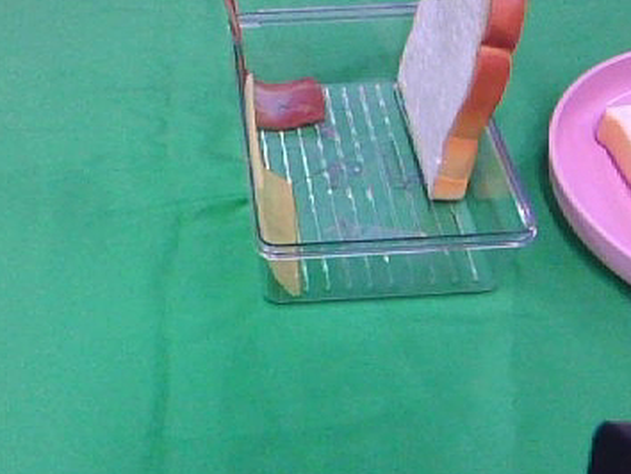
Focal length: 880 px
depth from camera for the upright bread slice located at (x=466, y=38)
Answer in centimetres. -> 44.3
